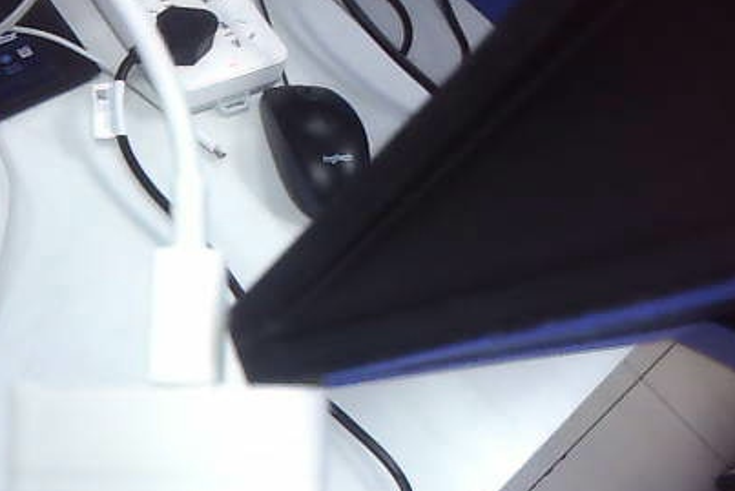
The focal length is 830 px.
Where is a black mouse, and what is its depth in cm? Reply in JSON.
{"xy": [314, 132], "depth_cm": 52.4}
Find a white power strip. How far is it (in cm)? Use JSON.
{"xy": [241, 64], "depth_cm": 54.0}
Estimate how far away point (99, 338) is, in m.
0.457
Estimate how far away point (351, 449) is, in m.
0.492
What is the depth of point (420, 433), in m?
0.509
